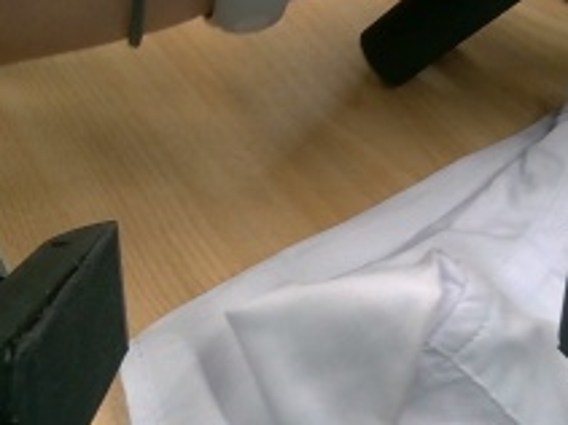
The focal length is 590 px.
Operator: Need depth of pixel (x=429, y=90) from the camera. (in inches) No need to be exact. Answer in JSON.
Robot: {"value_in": 8}
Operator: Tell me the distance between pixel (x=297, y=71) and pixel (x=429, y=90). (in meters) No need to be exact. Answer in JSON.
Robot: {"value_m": 0.05}
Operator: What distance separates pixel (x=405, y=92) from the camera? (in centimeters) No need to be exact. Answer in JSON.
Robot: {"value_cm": 21}
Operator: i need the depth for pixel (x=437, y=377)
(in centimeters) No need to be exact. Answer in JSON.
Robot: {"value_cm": 15}
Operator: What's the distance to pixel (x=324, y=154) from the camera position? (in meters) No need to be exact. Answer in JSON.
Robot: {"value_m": 0.20}
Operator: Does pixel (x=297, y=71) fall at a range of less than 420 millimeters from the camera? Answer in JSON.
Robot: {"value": true}
